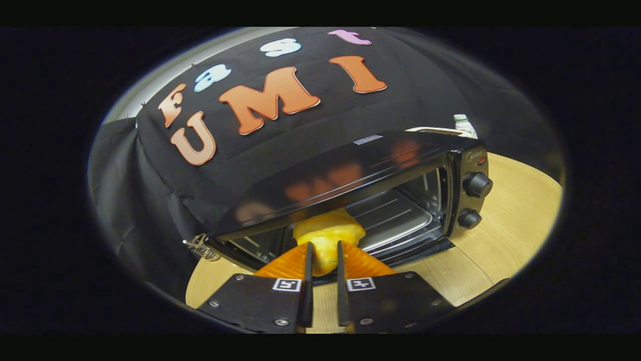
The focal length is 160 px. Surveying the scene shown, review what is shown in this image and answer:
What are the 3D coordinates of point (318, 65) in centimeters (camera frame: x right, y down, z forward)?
(-2.4, -57.6, 49.9)

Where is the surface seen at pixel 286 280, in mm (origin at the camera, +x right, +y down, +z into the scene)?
(-21, 59, 75)

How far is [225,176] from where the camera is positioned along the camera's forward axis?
2.355 ft

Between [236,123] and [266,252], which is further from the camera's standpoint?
[236,123]

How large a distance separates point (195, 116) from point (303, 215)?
0.829 meters

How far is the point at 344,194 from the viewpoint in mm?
133

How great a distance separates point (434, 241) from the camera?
17.4cm

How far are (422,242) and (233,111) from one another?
0.798 metres

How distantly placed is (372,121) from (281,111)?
38.9 cm

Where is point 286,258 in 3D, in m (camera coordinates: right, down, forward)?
(-0.029, 0.062, 0.111)

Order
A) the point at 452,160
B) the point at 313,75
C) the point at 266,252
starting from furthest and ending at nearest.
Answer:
the point at 313,75 → the point at 266,252 → the point at 452,160

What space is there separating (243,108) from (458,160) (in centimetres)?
73.9

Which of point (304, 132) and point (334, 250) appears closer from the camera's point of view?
point (334, 250)

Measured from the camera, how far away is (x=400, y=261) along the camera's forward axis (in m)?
0.180

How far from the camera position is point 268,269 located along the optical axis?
3.72 inches

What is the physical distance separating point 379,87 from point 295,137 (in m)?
0.456

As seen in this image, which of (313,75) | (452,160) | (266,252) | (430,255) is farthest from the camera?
(313,75)

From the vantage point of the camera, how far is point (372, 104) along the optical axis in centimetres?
60.5

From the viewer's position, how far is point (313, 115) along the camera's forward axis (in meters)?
0.615

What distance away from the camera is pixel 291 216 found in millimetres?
142

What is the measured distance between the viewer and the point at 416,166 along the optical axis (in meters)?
0.125

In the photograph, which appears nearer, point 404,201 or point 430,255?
point 430,255

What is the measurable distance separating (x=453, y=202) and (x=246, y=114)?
74.5cm
